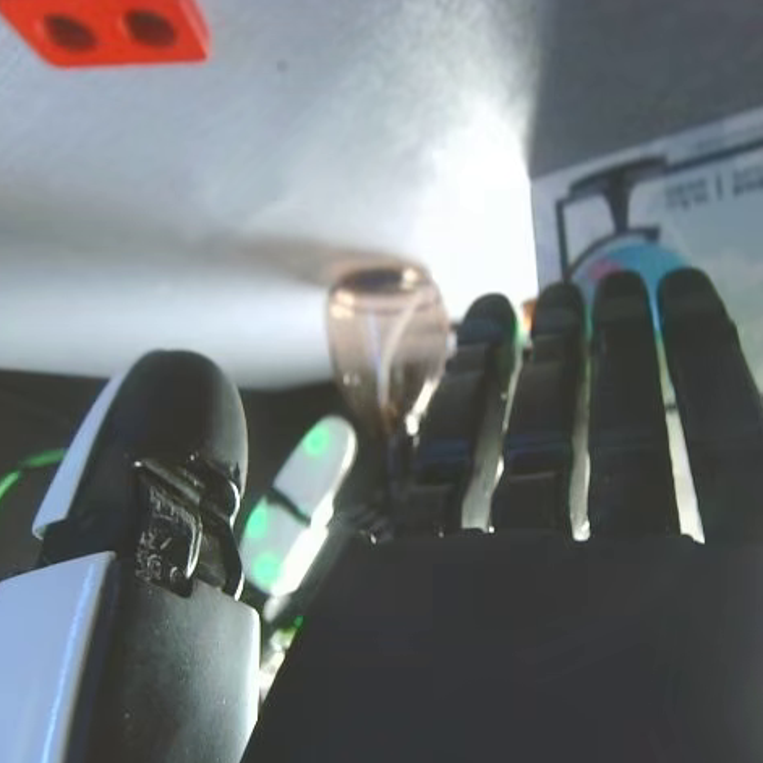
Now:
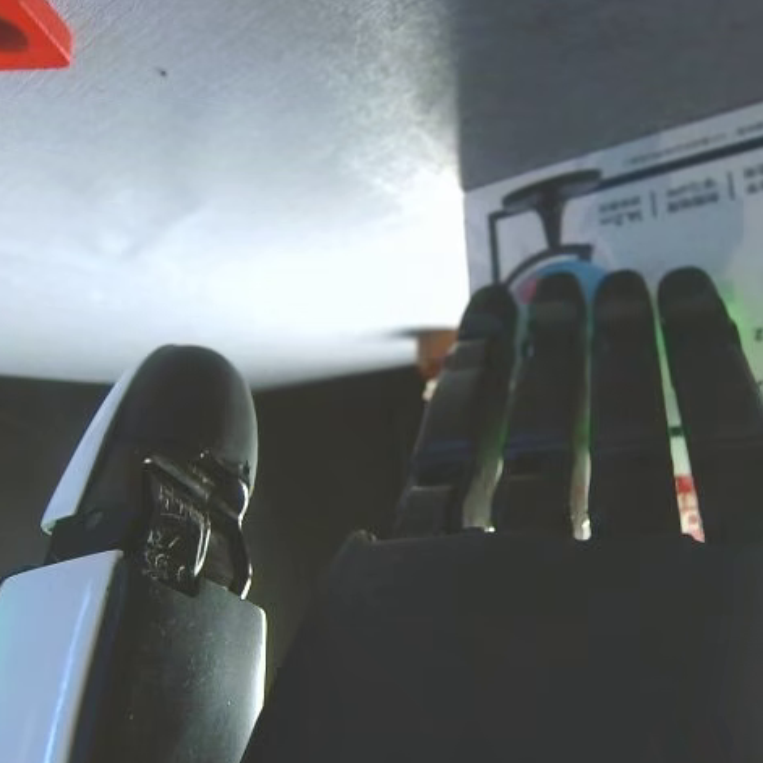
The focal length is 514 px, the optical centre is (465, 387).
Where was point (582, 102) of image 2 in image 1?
[655, 92]
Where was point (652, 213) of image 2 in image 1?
[717, 195]
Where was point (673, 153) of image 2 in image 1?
[736, 138]
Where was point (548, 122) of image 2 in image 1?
[621, 111]
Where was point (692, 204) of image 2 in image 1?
[757, 186]
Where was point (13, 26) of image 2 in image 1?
[166, 23]
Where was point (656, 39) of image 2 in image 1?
[733, 31]
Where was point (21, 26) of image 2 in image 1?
[173, 23]
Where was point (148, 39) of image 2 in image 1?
[276, 36]
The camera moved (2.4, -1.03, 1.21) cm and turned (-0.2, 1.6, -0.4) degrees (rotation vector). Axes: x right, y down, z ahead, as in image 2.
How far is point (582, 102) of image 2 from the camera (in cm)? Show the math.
In image 1: (655, 92)
Lens distortion: too large to triangulate
Depth ≈ 16.1 cm
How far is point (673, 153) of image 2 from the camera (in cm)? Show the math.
In image 1: (736, 138)
Lens distortion: too large to triangulate
Depth ≈ 17.7 cm
